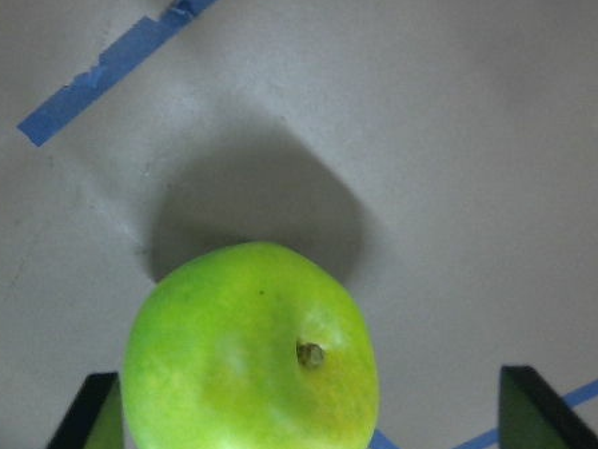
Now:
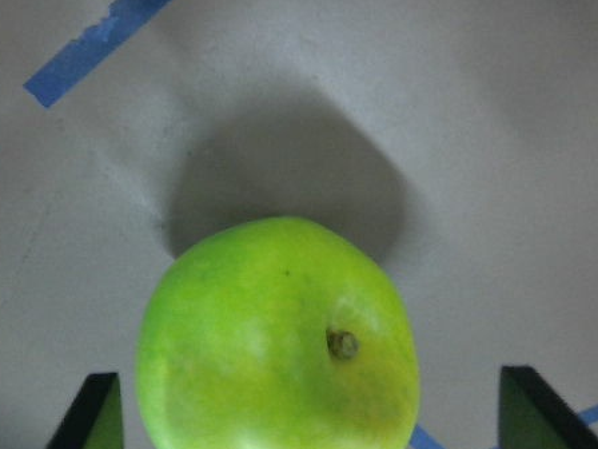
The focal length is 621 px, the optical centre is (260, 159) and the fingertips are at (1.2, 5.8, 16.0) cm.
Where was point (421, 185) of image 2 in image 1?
[377, 211]
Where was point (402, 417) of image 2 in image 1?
[364, 418]
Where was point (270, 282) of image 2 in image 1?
[246, 301]
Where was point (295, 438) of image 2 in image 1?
[271, 439]
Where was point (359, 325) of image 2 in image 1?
[325, 337]
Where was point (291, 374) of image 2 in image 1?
[266, 382]
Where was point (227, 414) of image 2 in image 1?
[210, 420]
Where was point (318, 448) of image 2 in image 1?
[291, 447]
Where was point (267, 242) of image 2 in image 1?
[243, 265]
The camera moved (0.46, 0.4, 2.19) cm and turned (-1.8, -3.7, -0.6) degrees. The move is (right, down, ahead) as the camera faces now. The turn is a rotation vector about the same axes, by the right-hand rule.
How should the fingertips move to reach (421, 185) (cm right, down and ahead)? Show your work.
In image 1: (377, 211)
Lens distortion: small
Without the rotation = (377, 211) rotated by (1.8, 3.7, 0.6) degrees = (418, 193)
Disparity in y = 193 - 185 = 8 px, too small to triangulate
Depth by eye ≈ 19.8 cm
Right of the camera = (x - centre x) × depth / focal length = (421 - 260) × 19.8 / 621 = 5.1 cm
Down from the camera = (y - centre y) × depth / focal length = (185 - 159) × 19.8 / 621 = 0.8 cm
Offset = (right, down, depth) - fingertips = (5.1, 0.8, 19.8) - (1.2, 5.8, 16.0) = (3.9, -5.0, 3.8) cm
Between the fingers? no
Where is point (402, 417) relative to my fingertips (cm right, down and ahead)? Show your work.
In image 1: (364, 418)
Lens distortion: small
Without the rotation = (364, 418) rotated by (1.8, 3.7, 0.6) degrees = (402, 400)
Disparity in y = 400 - 417 = -17 px
Pixels from centre = 400 - 159 = 241 px
Depth = (focal length × move down - pixels from centre × move ahead) / disparity = (621 × 0.4 - 241 × 2.19) / (-17) = (248.4 - 527.79) / (-17) = -279.39 / (-17) = 16.4 cm
Right of the camera = (x - centre x) × depth / focal length = (402 - 260) × 16.4 / 621 = 3.8 cm
Down from the camera = (y - centre y) × depth / focal length = (417 - 159) × 16.4 / 621 = 6.8 cm
Offset = (right, down, depth) - fingertips = (3.8, 6.8, 16.4) - (1.2, 5.8, 16.0) = (2.6, 1.0, 0.4) cm
Between the fingers? maybe
